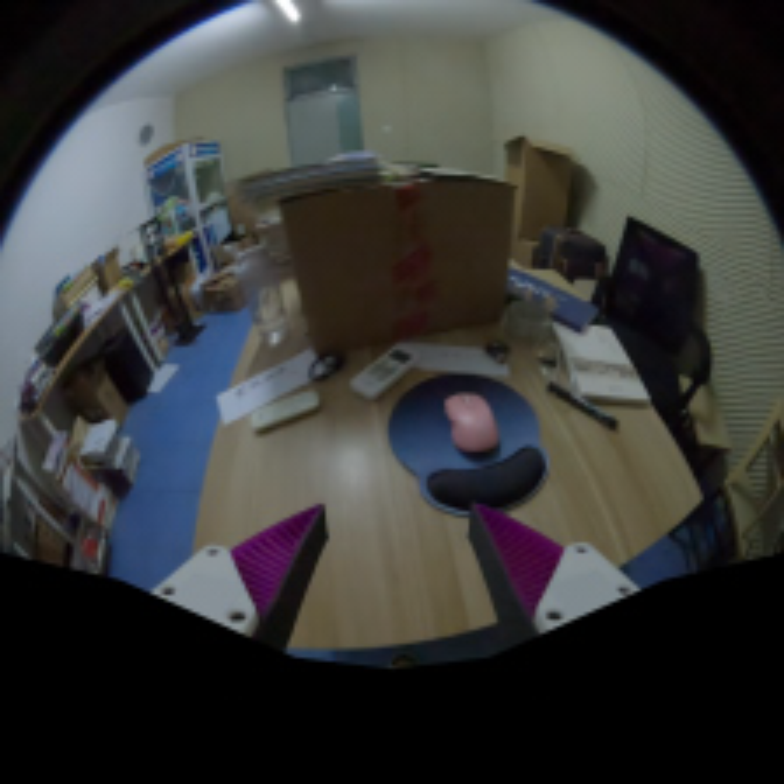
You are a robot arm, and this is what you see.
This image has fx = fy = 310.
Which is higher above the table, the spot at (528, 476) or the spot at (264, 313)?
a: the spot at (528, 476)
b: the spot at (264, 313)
b
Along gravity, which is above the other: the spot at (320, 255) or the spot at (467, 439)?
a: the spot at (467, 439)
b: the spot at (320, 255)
b
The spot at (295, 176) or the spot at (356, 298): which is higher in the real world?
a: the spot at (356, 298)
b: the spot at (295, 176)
b
